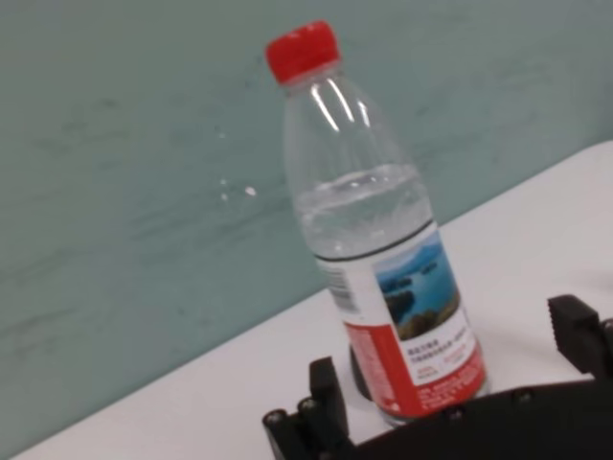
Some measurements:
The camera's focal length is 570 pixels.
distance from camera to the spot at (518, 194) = 66.4 cm
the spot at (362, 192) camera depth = 25.4 cm
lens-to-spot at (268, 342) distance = 52.3 cm
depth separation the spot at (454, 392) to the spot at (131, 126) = 22.2 cm
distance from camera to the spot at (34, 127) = 46.8 cm
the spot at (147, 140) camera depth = 50.6 cm
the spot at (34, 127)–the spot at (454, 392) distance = 38.5 cm
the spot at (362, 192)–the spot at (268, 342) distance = 29.8 cm
